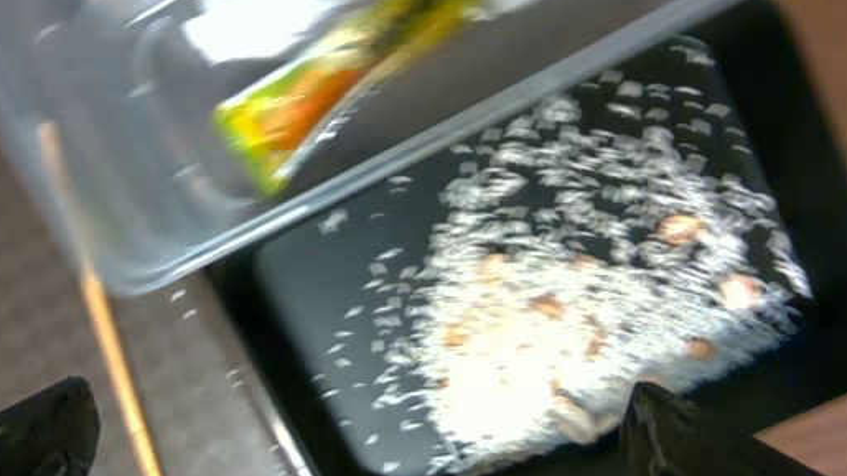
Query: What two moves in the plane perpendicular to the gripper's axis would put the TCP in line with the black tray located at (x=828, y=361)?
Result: 23.3 centimeters right, 9.4 centimeters down
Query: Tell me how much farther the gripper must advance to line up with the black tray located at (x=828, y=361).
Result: 14.1 centimeters
